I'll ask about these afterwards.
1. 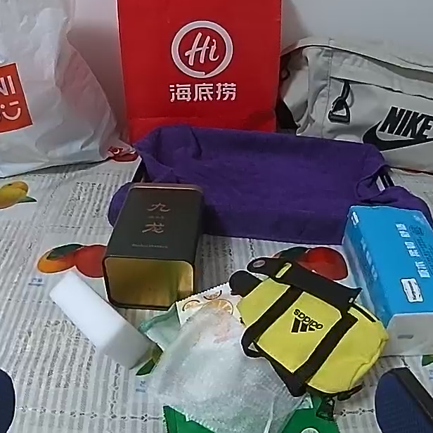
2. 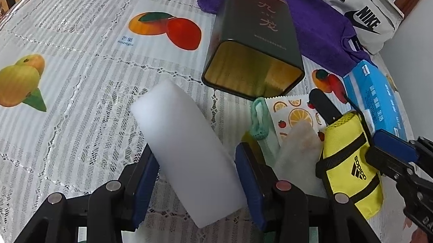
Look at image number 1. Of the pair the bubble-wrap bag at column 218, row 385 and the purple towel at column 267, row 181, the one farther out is the purple towel.
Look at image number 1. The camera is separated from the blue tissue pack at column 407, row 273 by 345 millimetres.
